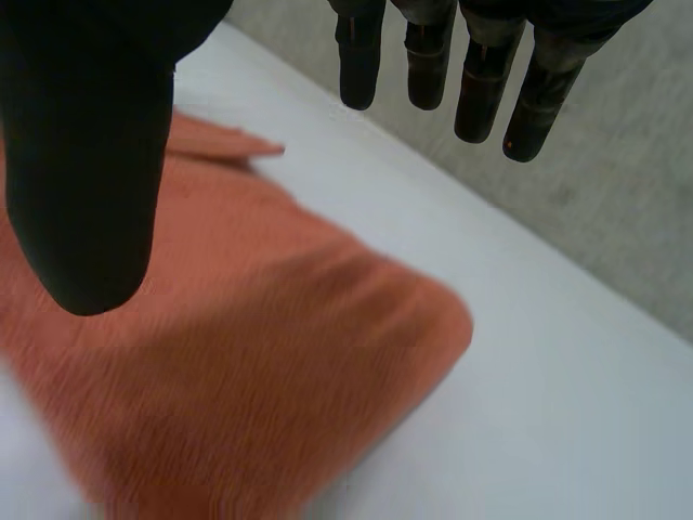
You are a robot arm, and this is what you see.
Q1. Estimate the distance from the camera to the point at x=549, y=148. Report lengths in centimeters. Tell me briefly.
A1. Somewhere near 62.7 cm.

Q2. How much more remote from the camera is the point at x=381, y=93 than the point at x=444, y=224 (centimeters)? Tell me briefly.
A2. by 22.0 cm

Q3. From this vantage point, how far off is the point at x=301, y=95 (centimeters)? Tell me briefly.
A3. Approximately 69.9 cm.

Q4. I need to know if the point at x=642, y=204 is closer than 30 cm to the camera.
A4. nope

